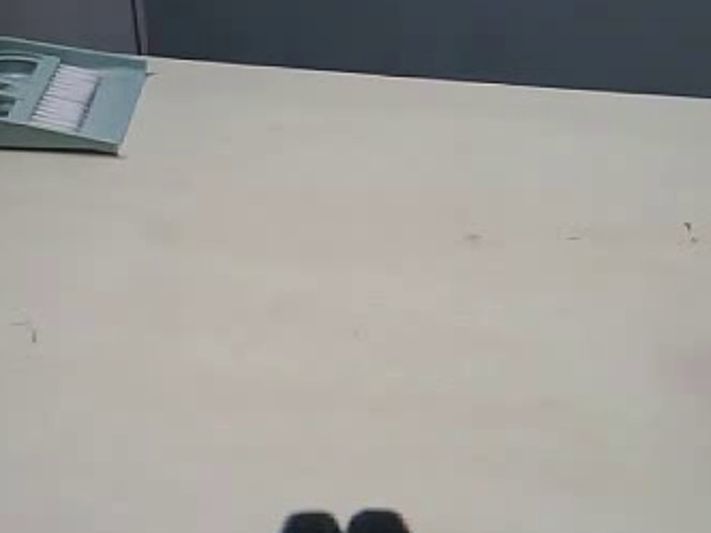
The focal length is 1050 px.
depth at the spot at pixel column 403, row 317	45 centimeters
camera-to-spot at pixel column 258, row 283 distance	47 centimeters
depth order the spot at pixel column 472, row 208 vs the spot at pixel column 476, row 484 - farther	The spot at pixel column 472, row 208
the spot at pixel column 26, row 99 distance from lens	59 centimeters
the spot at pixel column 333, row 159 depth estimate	57 centimeters
